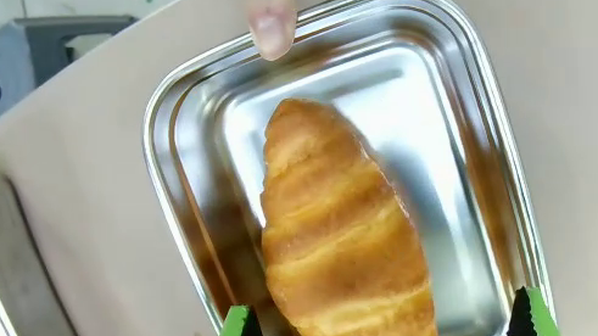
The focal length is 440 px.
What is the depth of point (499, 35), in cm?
18.4
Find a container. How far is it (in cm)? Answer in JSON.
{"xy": [392, 52], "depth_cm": 18.6}
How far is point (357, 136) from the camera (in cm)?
18.4
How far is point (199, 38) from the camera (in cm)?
19.7
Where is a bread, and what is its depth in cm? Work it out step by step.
Position in the image: (344, 253)
Edge pixels: (265, 259), (418, 239)
Size in pixels = √((418 − 265)² + (259 − 239)²) = 154 px
Physical size ≈ 6.3 cm
Depth = focal length × physical size ÷ size in pixels = 440 × 6.3 ÷ 154 = 18.0 cm
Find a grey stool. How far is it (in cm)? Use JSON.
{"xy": [27, 50], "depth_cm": 67.4}
